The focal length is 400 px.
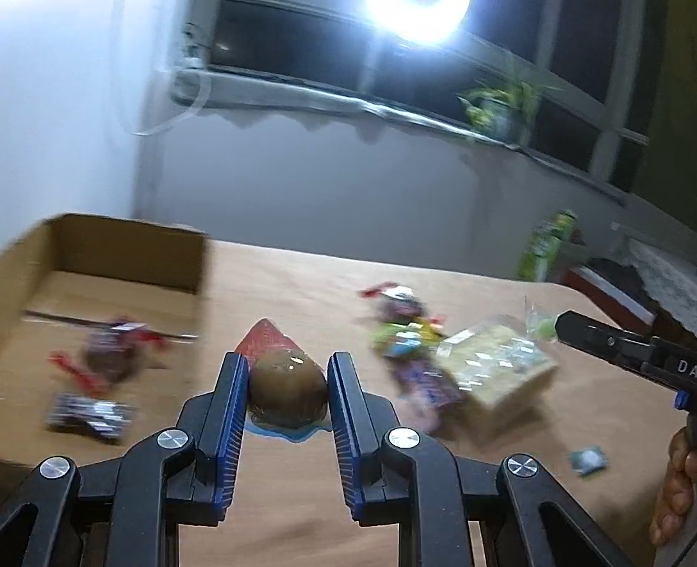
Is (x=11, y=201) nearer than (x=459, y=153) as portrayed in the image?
Yes

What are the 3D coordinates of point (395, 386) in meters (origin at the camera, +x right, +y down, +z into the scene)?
(0.042, 0.088, 0.329)

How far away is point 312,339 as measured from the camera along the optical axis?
0.356m

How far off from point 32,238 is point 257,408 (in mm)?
301

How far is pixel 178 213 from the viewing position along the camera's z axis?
2.742 ft

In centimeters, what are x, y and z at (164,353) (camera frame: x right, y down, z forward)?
(-13.9, 5.5, 27.6)

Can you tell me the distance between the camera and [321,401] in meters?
0.104

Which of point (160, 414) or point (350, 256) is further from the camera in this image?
point (350, 256)

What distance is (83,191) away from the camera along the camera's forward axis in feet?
1.403

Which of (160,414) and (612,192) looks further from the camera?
(612,192)

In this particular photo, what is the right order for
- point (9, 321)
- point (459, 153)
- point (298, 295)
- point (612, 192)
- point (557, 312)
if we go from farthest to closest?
point (612, 192)
point (459, 153)
point (557, 312)
point (298, 295)
point (9, 321)

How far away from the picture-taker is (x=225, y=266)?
0.424 meters

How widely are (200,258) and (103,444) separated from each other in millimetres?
200

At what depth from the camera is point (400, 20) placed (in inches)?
31.46

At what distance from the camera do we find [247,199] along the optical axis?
0.860 m

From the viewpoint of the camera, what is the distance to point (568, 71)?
5.521 ft

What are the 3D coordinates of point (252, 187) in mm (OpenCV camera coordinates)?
(-214, -216, 850)

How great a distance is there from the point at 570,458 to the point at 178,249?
411mm

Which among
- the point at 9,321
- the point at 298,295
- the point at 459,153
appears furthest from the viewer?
the point at 459,153

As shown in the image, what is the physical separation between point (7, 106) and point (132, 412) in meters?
0.252

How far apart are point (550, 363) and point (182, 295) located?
1.151ft

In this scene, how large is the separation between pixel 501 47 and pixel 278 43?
3.491 ft

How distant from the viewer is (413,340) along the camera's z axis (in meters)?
0.357
